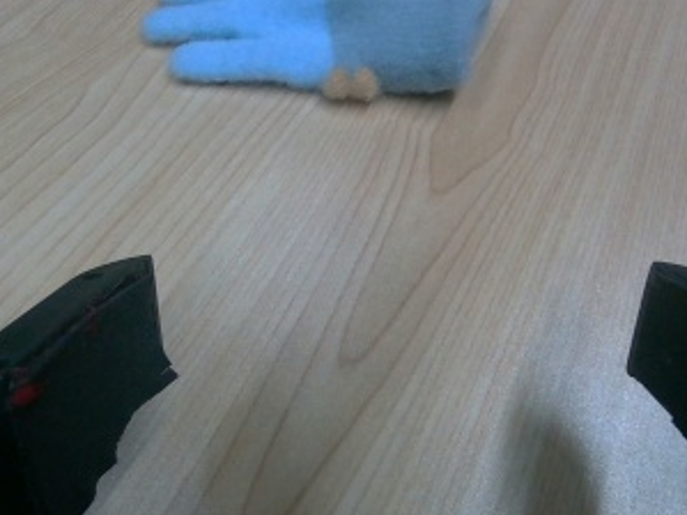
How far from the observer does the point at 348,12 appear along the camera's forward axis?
17.1 centimetres

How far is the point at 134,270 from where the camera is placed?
84mm

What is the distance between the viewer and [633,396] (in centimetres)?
11.1

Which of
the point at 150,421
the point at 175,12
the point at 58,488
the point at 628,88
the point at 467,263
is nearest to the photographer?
the point at 58,488

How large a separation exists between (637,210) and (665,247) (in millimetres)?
13

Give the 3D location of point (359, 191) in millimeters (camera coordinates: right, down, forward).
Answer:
(5, -19, 148)

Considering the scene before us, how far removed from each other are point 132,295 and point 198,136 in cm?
9.5

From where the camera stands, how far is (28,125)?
17.1cm

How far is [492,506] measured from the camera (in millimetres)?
100

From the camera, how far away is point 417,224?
0.140 metres

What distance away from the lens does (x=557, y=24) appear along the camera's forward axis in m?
0.191

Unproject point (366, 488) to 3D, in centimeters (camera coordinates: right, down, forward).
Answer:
(0.5, 4.8, 10.3)

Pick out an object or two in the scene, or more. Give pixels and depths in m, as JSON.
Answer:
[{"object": "blue glove", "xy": [322, 31], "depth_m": 0.173}]

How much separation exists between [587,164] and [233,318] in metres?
0.113

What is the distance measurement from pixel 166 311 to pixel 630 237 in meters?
0.126

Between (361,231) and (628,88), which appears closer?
(361,231)

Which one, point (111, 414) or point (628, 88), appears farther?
point (628, 88)

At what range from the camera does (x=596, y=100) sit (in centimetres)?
16.6
